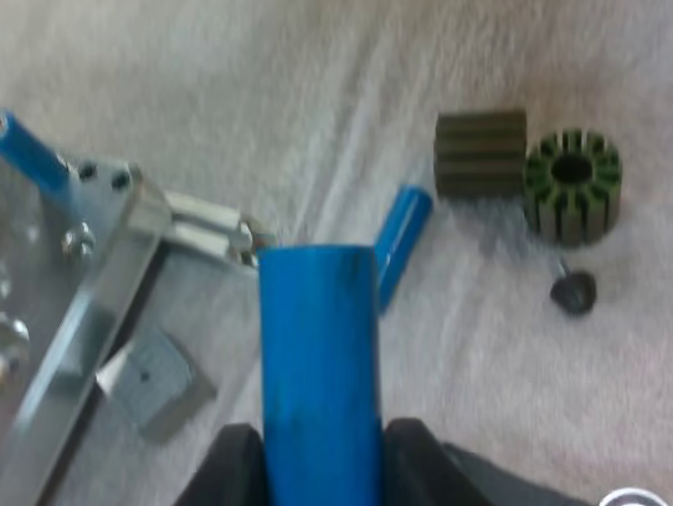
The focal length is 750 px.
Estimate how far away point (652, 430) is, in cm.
31.5
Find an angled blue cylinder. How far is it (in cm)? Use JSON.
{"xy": [412, 205], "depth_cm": 37.4}
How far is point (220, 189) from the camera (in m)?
0.434
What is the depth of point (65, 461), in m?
0.396
